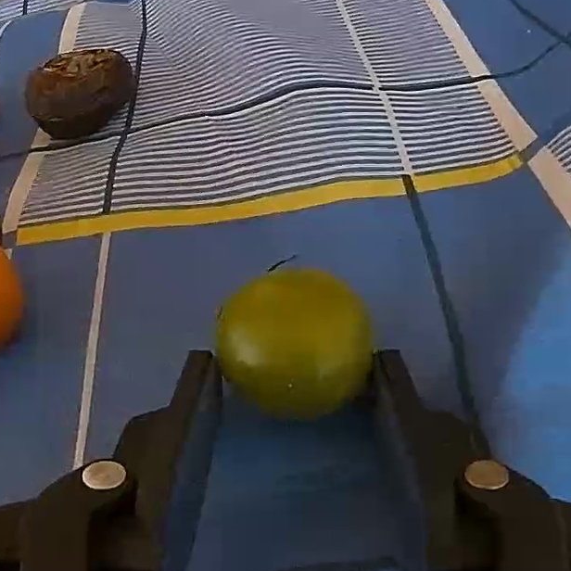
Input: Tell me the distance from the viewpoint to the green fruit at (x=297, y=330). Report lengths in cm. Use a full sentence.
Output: From where the picture was taken, the green fruit at (x=297, y=330) is about 11.0 cm away.
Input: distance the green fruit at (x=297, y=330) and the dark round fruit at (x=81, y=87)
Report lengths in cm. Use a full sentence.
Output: The estimated distance from the dark round fruit at (x=81, y=87) to the green fruit at (x=297, y=330) is 13.8 cm.
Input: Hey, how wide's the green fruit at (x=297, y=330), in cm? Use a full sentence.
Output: Side to side, the width of the green fruit at (x=297, y=330) is about 3.2 cm.
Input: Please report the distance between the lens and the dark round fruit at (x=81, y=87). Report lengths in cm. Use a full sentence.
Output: The z-distance from the camera to the dark round fruit at (x=81, y=87) is 19.8 cm.
